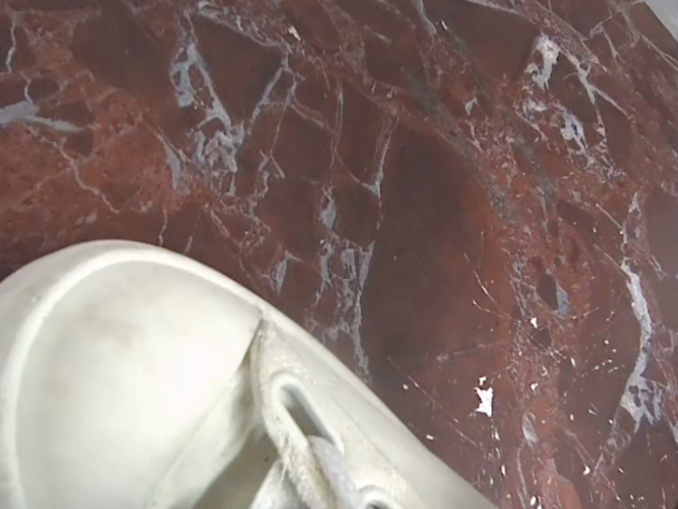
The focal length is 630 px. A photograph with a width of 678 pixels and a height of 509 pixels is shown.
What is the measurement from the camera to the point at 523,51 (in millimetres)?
376

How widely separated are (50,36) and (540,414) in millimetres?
225

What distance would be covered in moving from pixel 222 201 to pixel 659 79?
37.8 centimetres

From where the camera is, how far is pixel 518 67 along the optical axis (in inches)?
14.42

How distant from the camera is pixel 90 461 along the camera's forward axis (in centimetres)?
11.8

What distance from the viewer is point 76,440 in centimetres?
11.9

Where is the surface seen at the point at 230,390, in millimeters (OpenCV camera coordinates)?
(-23, 28, 136)

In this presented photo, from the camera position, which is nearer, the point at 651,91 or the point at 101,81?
the point at 101,81

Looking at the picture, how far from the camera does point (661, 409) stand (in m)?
0.297

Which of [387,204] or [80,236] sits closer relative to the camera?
[80,236]

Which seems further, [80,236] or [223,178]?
[223,178]

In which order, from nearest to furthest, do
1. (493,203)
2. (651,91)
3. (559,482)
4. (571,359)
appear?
1. (559,482)
2. (571,359)
3. (493,203)
4. (651,91)

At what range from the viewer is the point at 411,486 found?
0.140 metres

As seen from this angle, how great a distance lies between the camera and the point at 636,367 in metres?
0.301

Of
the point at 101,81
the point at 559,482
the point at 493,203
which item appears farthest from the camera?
the point at 493,203

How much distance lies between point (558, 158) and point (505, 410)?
0.509ft

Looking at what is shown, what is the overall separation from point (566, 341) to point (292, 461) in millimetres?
188

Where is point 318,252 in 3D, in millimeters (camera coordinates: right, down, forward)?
(-7, 0, 234)

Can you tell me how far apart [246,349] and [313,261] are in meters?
0.092

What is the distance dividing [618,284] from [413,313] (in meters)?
0.141

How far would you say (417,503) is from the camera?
0.138 metres

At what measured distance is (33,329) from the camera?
0.123 metres

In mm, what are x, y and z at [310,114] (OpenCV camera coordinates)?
(-11, -53, 264)
